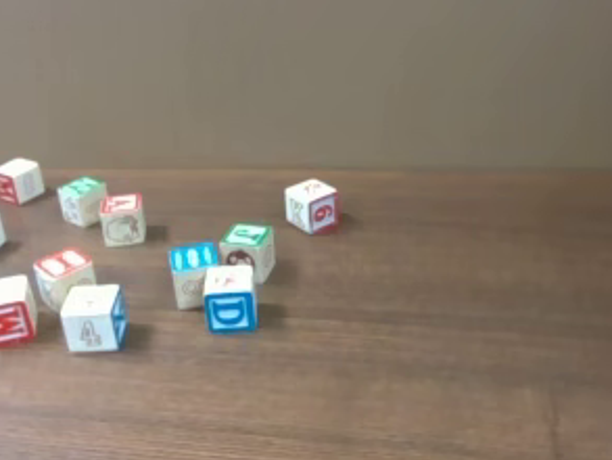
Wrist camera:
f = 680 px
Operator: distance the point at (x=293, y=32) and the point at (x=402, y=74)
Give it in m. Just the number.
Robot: 0.101
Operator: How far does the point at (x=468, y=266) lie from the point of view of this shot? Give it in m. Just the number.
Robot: 0.481
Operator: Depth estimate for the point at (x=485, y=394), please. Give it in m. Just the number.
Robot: 0.369
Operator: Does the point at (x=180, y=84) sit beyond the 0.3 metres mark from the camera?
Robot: yep
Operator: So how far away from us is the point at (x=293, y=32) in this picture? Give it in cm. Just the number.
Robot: 58.0
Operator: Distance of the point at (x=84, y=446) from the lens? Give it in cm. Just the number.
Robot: 34.8
